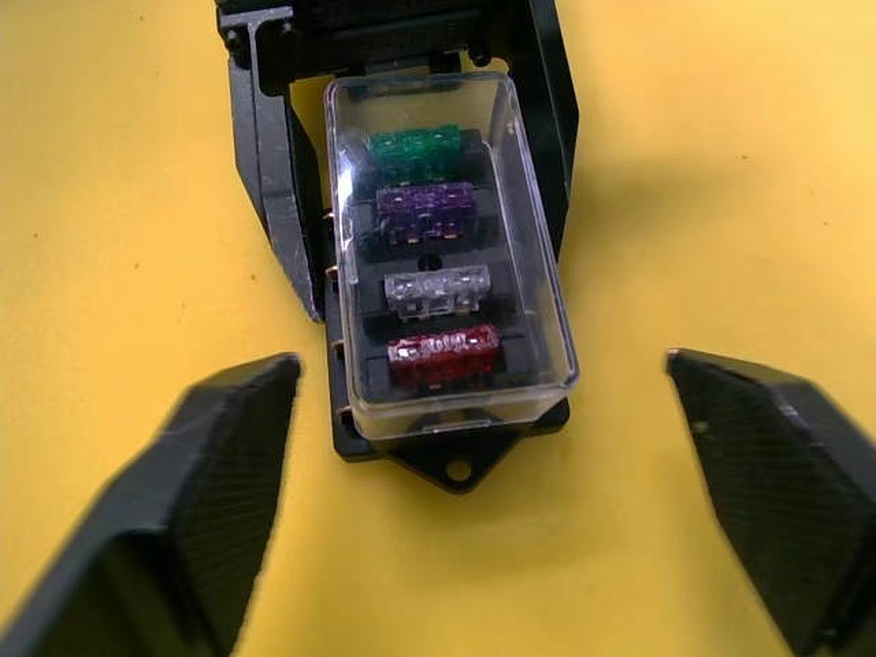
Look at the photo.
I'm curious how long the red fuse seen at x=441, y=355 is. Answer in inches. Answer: 0.8
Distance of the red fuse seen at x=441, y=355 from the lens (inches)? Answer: 4.1
